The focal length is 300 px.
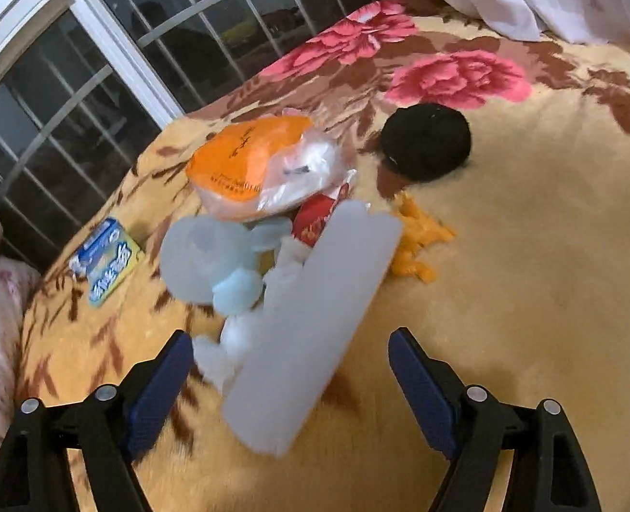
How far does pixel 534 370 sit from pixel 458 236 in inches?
3.68

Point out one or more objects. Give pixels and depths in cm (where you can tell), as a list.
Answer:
- red wrapper (319, 220)
- yellow flowered blanket (531, 331): 9.9 cm
- barred window (73, 80)
- pale blue plastic wad (213, 258): 16.6 cm
- long white packet (314, 326): 11.9 cm

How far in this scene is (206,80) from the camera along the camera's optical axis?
1.803 ft

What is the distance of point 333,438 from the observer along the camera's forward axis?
0.109 m

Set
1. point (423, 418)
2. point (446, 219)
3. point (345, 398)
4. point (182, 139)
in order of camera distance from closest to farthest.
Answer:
point (423, 418), point (345, 398), point (446, 219), point (182, 139)

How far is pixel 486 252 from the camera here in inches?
5.66

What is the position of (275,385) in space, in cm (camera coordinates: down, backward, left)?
(5.3, -11.3, 1.6)

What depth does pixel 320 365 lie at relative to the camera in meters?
0.115

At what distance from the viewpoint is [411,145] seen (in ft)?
0.609

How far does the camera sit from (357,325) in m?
0.121

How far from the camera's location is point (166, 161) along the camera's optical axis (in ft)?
1.371

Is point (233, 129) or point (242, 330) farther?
point (233, 129)

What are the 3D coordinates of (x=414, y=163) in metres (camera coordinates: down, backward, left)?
(-0.064, -0.189, -0.069)

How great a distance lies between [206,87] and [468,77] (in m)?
0.543

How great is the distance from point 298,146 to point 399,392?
0.135 metres

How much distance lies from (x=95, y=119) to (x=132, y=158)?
137 millimetres

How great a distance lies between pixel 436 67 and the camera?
296 millimetres

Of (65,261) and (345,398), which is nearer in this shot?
(345,398)
